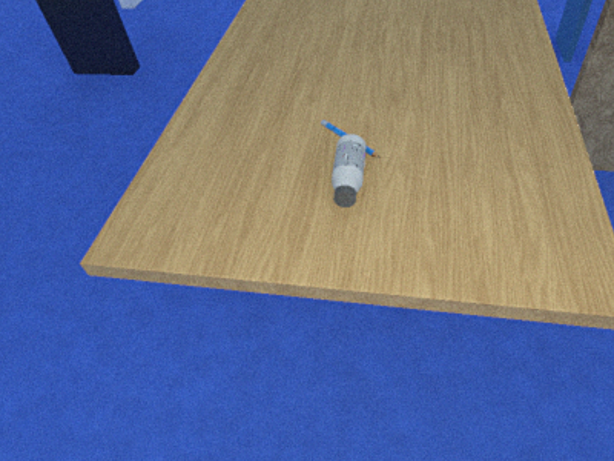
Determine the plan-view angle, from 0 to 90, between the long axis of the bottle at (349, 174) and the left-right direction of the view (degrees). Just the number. 82
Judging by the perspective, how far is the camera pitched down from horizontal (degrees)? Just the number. 49
